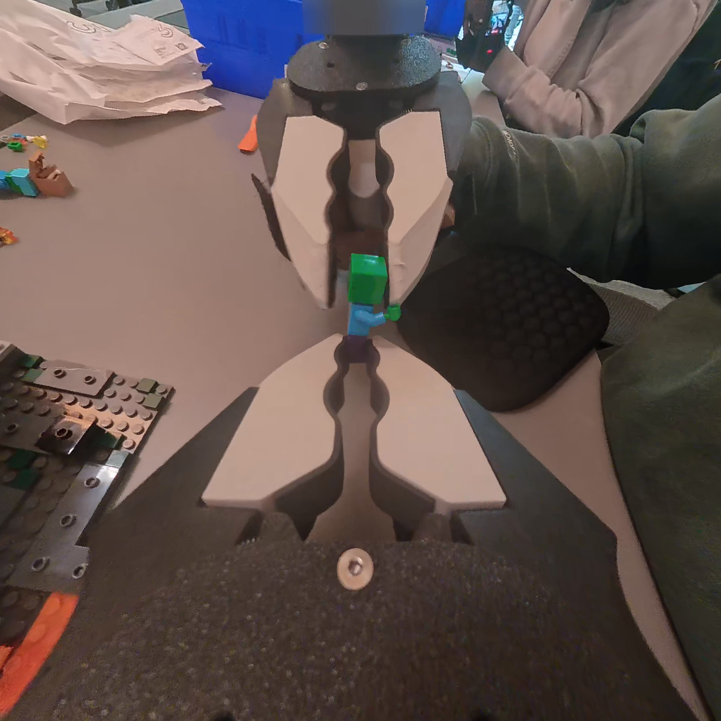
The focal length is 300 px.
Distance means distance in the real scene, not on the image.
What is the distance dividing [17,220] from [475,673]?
14.42 inches

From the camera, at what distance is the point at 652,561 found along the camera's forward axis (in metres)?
0.161

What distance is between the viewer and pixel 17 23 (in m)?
0.299

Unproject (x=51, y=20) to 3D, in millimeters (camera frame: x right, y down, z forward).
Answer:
(-298, -327, 291)

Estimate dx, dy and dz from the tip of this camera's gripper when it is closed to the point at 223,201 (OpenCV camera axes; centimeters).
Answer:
(-12.7, -14.0, 14.0)

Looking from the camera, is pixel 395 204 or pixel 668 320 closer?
pixel 395 204

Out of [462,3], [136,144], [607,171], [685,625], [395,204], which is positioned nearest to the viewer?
[395,204]

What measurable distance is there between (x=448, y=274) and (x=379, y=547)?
0.761ft

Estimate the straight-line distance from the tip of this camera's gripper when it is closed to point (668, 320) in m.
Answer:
0.233

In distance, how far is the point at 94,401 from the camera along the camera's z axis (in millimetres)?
165

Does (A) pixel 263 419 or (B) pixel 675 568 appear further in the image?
(B) pixel 675 568

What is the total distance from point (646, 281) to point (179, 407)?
0.409m

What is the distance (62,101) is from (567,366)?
0.491 metres

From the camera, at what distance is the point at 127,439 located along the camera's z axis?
0.156m

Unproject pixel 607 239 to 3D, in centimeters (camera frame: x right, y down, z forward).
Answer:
(21.7, -10.7, 26.6)

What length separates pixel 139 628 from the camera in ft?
0.138

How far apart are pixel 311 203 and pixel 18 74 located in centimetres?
44.6

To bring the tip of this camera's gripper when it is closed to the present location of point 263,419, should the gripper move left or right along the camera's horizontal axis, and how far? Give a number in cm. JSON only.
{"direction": "left", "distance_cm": 2.5}

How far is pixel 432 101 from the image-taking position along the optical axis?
13.4 cm

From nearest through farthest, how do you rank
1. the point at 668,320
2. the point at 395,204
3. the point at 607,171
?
the point at 395,204 → the point at 668,320 → the point at 607,171

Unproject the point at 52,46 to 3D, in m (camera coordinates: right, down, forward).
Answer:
(-0.299, -0.305, 0.294)

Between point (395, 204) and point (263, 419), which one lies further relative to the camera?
point (395, 204)

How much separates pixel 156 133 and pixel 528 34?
838 mm

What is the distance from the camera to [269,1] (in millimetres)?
341

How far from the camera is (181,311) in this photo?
0.690ft

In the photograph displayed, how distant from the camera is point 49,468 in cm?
14.4

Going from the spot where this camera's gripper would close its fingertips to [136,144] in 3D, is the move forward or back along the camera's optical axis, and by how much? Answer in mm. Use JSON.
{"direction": "forward", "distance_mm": 167}
